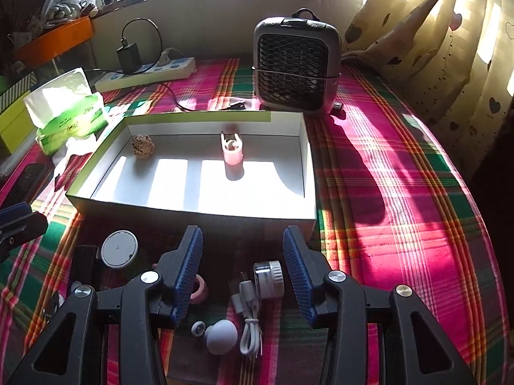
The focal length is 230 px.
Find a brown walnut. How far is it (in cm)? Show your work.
Location: (143, 145)
Endpoints: (141, 134), (145, 158)
Apparent size = √((145 - 141)² + (158 - 134)²) = 24 px
True size ≈ 2.9 cm
Depth = focal length · true size / apparent size = 230 · 2.9 / 24 = 27.8 cm
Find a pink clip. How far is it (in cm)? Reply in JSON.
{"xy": [232, 150], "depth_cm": 25.5}
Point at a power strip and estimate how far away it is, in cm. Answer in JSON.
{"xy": [145, 73], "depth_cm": 45.3}
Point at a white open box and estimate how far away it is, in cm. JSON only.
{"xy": [312, 180], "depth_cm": 18.8}
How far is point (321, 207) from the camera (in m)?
0.208
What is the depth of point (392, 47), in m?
0.381
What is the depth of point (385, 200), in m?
0.205
